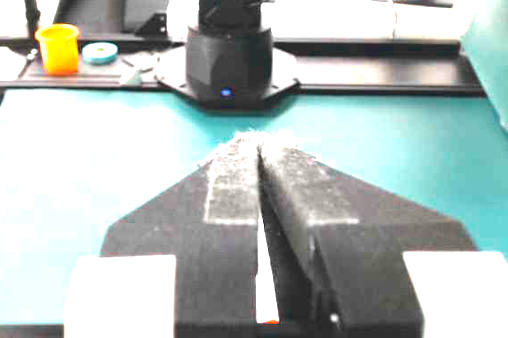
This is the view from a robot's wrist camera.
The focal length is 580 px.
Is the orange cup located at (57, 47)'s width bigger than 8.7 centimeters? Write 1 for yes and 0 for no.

0

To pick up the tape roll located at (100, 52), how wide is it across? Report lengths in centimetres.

6 centimeters

